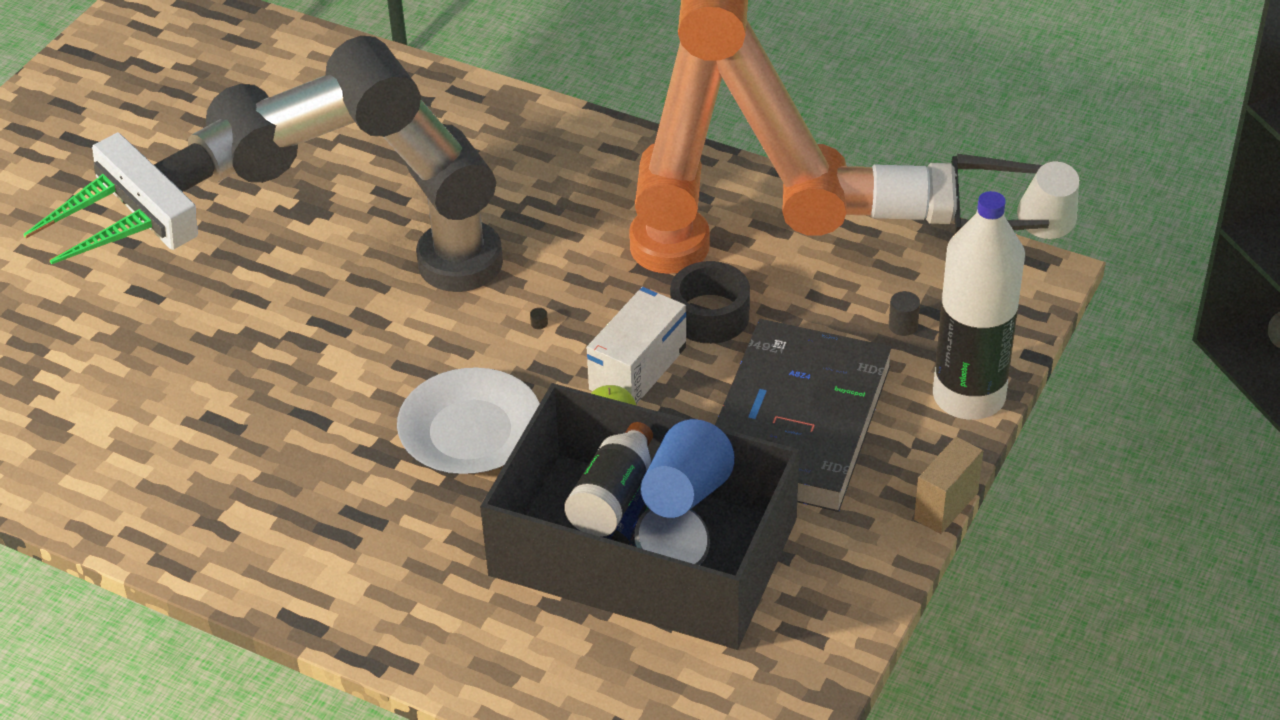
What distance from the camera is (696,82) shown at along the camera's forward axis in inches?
104.95

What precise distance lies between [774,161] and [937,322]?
0.291 m

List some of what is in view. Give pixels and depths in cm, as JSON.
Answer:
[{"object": "cylinder", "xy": [904, 313], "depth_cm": 275.1}, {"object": "bottle", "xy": [610, 481], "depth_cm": 242.8}]

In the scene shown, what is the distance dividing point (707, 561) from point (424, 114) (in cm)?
63.4

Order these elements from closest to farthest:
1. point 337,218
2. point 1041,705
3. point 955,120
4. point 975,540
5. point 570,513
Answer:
1. point 570,513
2. point 337,218
3. point 1041,705
4. point 975,540
5. point 955,120

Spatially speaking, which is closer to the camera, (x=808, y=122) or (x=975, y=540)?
(x=975, y=540)

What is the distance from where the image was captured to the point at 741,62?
2637 millimetres

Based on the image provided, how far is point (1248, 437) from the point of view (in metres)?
3.587

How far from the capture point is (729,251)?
2.895 metres

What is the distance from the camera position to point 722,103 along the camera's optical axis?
4.214 metres

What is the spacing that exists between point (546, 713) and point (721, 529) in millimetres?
317

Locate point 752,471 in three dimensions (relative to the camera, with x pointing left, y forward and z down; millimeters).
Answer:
(-128, 2535, 127)

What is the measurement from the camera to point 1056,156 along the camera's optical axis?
408.3 cm

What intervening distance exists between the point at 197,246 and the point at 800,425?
0.854 metres

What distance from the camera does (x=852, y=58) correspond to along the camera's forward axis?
430.0cm

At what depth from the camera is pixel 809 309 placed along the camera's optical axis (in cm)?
281.6

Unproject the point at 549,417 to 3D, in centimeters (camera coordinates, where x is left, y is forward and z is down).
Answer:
(10.4, 257.6, 6.6)

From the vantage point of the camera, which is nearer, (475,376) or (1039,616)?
(475,376)
